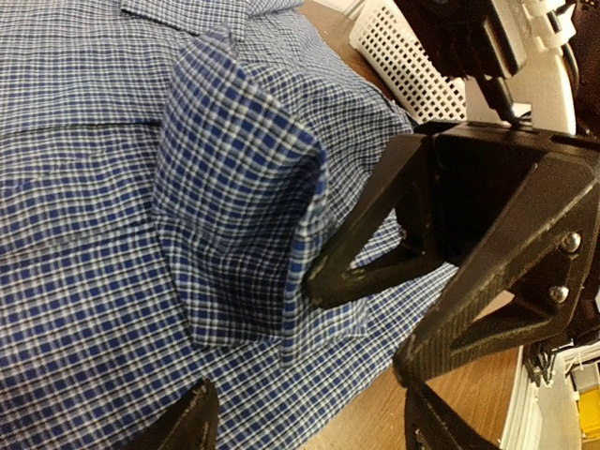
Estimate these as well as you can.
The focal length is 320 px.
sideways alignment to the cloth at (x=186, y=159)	0.048m left.
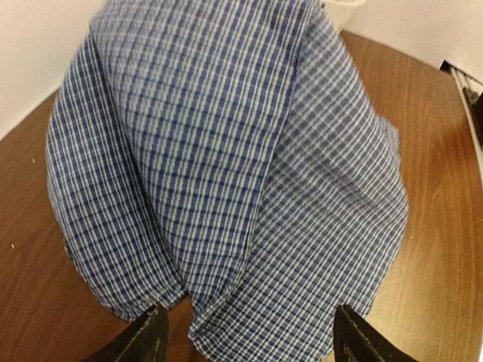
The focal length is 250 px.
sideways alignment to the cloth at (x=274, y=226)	0.019m right.
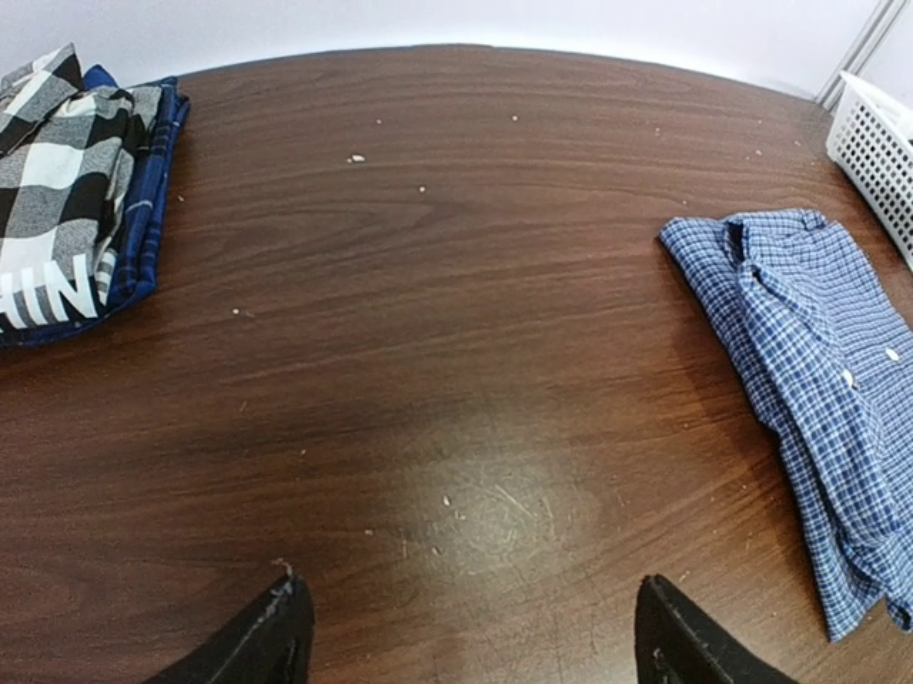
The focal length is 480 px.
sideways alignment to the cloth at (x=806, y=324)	0.201m right.
